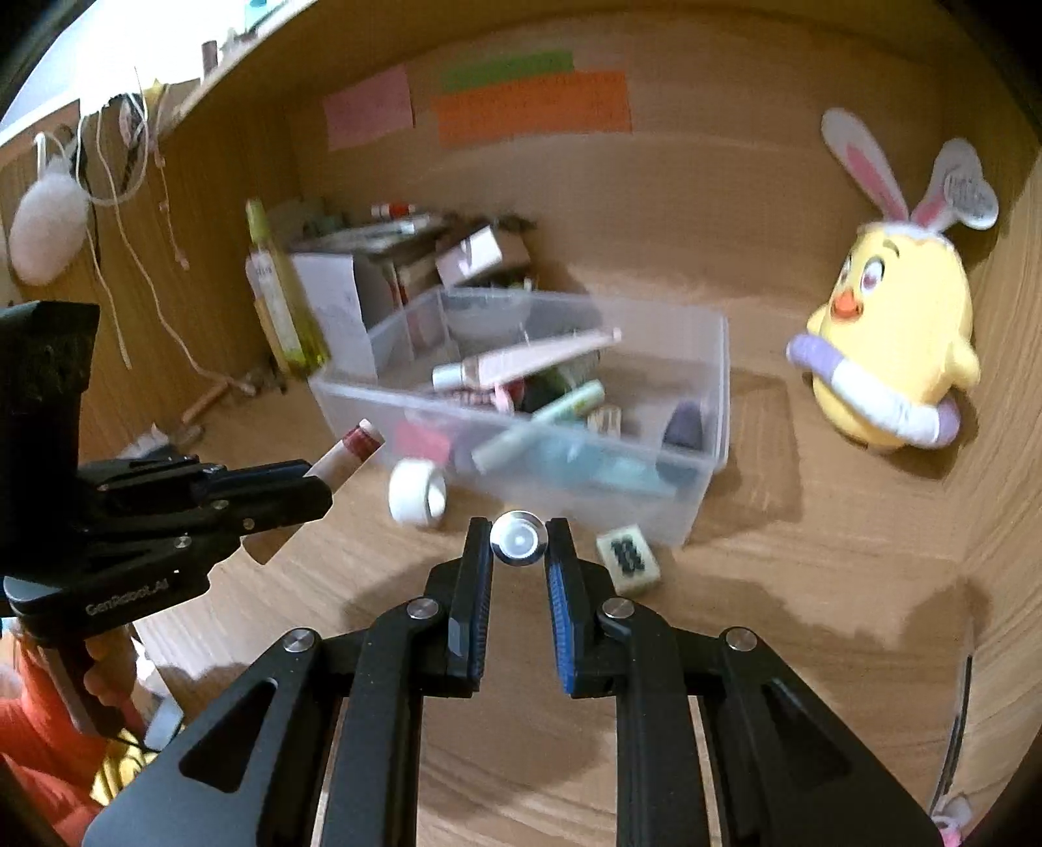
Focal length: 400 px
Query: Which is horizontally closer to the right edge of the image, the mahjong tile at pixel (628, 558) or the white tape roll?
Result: the mahjong tile
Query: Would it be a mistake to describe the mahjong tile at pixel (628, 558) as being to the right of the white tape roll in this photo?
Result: no
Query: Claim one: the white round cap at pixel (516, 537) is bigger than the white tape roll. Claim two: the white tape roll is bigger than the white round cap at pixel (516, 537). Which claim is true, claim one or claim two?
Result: claim two
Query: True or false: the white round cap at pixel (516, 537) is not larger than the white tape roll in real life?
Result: true
